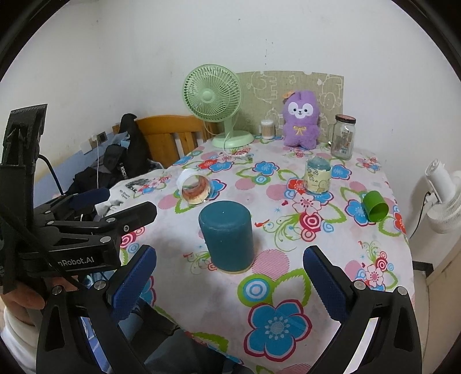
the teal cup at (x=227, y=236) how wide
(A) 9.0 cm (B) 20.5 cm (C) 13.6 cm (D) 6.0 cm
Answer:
D
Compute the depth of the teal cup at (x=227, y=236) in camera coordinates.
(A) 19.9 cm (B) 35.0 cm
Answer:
A
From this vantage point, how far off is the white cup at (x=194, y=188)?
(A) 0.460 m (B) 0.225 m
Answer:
A
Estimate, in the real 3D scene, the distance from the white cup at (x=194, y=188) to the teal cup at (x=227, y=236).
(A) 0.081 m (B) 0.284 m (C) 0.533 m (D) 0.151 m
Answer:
B
